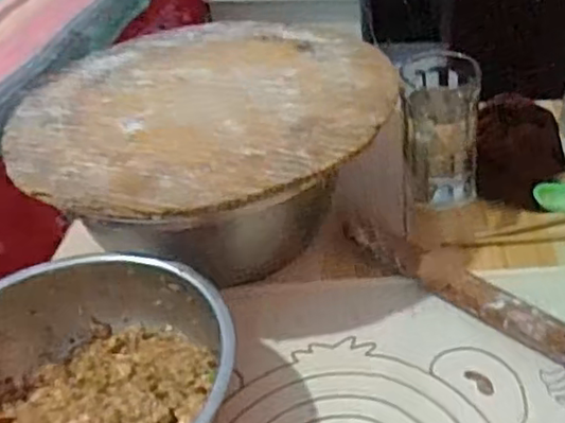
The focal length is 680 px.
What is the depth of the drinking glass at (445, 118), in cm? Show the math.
Edges: (440, 49), (440, 207)
Physical size ≈ 15.4 cm
Size in pixels = 207 - 49 = 158 px
Distance = focal length * physical size / size in pixels = 680 * 15.4 / 158 = 66.3 cm
